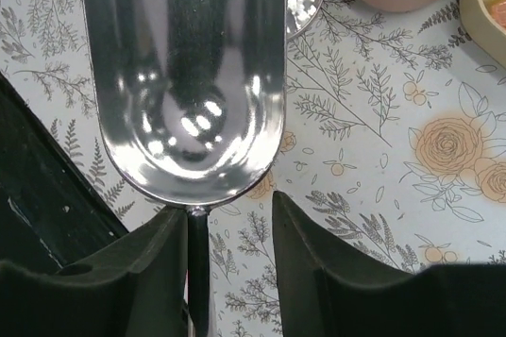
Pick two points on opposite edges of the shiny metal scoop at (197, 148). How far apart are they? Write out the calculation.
Actual span ≈ 5.5 cm
Opposite edges: (107, 148), (277, 148)
Span in pixels = 277 - 107 = 170 px
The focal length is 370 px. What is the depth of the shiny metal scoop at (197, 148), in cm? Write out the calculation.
Depth = focal length * actual span / span in pixels = 370 * 5.5 / 170 = 12.0 cm
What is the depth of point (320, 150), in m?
0.281
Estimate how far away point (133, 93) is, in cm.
11.8
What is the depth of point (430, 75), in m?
0.259
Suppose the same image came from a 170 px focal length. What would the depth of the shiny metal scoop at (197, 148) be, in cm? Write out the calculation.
Depth = focal length * actual span / span in pixels = 170 * 5.5 / 170 = 5.5 cm
